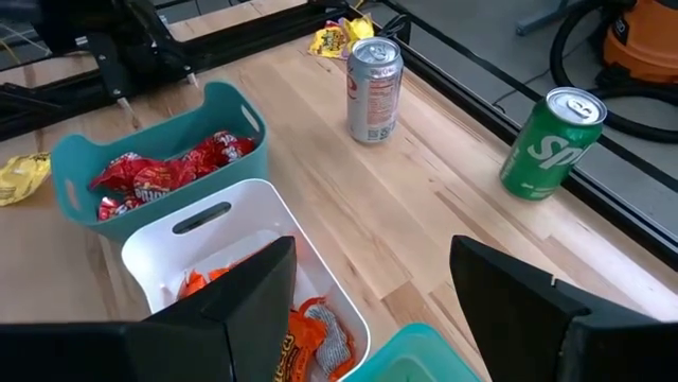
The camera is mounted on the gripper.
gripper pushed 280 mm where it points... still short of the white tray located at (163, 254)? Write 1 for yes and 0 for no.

0

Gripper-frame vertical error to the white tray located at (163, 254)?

down: 112 mm

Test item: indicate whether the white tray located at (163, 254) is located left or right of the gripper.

left

